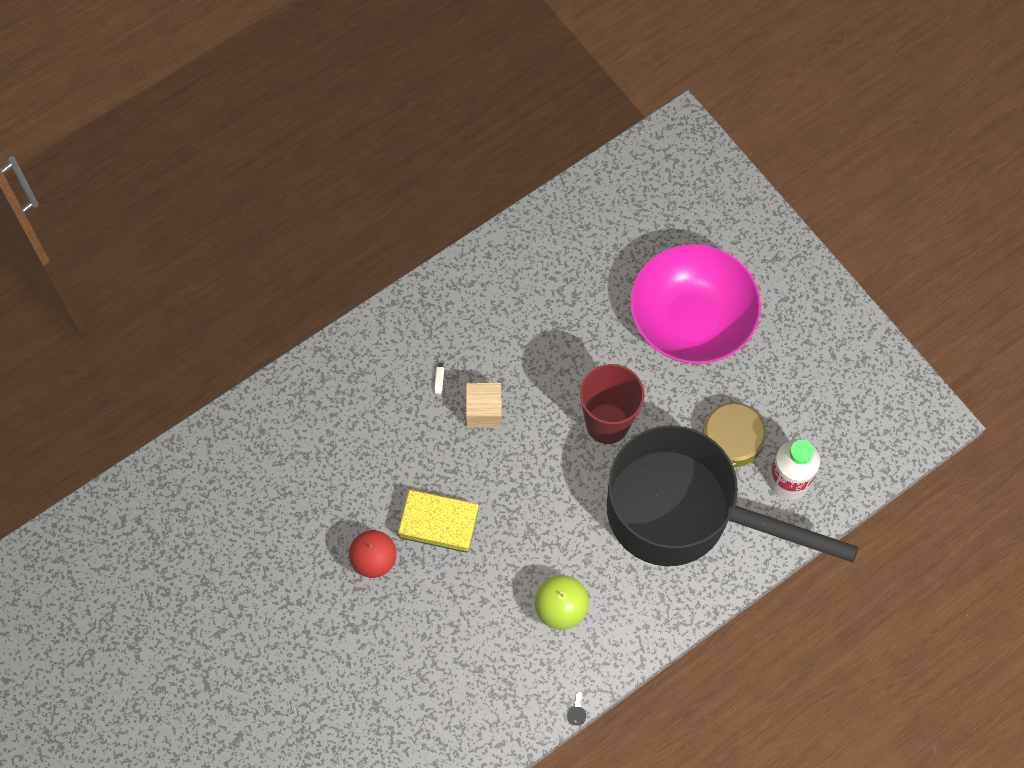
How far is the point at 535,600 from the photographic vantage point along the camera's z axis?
7.945 ft

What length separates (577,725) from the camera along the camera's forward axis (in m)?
2.404

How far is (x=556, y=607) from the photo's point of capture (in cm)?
239.7

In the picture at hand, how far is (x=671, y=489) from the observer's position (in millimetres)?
2520

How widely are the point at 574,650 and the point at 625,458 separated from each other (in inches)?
10.50

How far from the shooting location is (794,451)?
2.417 metres

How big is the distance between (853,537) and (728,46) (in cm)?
104.1

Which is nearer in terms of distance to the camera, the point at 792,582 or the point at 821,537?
the point at 821,537

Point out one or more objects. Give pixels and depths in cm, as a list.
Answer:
- bowl [695, 304]: 262.1 cm
- bottle [793, 469]: 243.3 cm

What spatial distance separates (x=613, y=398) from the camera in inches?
100.25

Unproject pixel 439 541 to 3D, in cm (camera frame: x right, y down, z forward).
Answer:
(-9.7, 21.1, 246.9)

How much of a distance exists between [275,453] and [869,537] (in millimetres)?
1267

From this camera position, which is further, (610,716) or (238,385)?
(610,716)

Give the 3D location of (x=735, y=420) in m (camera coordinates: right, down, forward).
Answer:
(0.306, 0.050, 2.524)

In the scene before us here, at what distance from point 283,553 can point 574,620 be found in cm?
40.6

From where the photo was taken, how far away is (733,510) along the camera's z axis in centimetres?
241.4

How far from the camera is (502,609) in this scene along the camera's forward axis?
2.461 m

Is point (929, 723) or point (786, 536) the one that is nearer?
point (786, 536)
